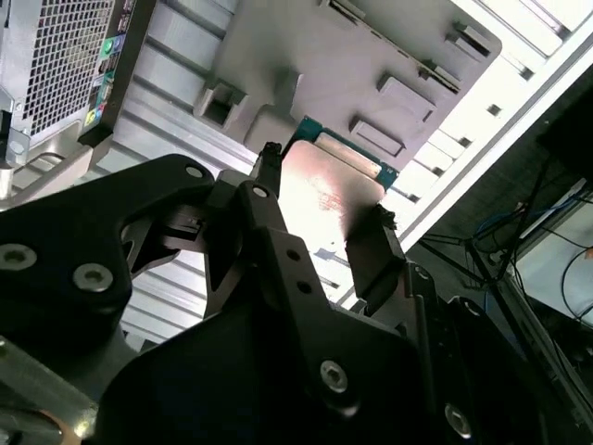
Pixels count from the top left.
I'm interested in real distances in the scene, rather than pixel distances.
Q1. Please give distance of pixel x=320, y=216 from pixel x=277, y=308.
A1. 8.1 centimeters

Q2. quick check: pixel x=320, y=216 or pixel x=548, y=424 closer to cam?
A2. Pixel x=548, y=424

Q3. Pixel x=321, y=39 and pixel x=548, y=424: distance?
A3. 32.3 centimeters

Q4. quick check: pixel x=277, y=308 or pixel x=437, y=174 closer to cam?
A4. Pixel x=277, y=308

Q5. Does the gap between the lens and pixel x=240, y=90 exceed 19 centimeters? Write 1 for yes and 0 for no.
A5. 1

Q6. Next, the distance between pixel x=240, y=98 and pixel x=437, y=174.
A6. 22.5 centimeters

